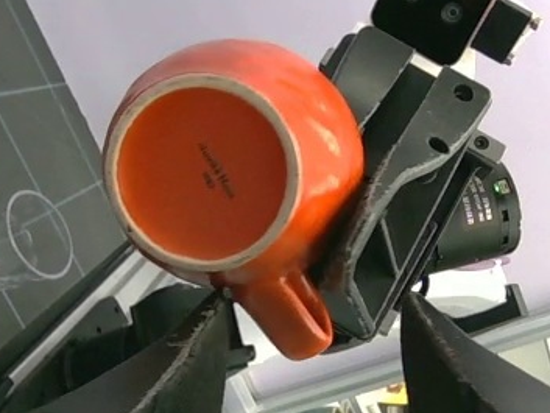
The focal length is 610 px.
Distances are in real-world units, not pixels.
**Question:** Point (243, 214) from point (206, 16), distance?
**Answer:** 24.2 in

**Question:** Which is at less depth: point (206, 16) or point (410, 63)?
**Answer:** point (410, 63)

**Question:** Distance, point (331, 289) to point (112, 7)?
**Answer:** 25.0 in

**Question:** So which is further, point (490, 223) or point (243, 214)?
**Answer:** point (490, 223)

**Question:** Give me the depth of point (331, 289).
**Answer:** 5.7 in

